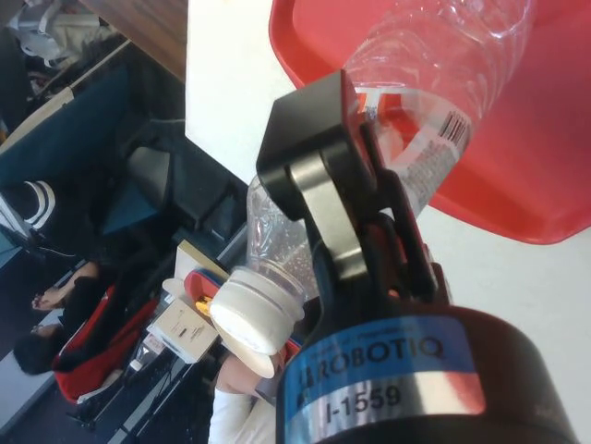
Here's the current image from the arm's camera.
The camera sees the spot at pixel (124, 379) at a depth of 433.6 cm.
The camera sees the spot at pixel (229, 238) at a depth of 174.6 cm.
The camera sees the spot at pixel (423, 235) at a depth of 51.1 cm.
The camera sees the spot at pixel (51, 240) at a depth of 194.6 cm.
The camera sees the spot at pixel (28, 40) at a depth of 196.3 cm.
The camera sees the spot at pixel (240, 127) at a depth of 57.1 cm.
